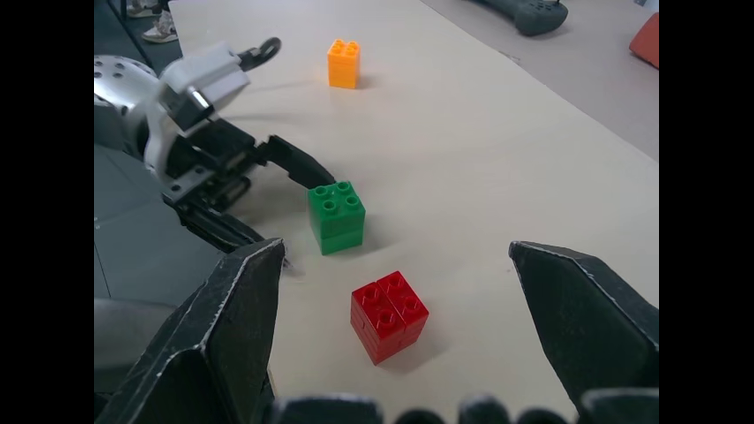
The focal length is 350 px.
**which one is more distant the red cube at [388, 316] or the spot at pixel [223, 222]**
spot at pixel [223, 222]

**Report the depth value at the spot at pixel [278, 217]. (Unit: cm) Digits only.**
26.3

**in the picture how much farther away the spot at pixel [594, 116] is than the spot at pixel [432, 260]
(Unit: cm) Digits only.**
13.2

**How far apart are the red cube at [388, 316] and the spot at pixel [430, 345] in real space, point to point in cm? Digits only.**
4.7

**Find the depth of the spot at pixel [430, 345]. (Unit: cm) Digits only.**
20.7

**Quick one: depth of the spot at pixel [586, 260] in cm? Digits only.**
7.6

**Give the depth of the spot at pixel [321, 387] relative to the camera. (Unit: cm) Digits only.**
18.9

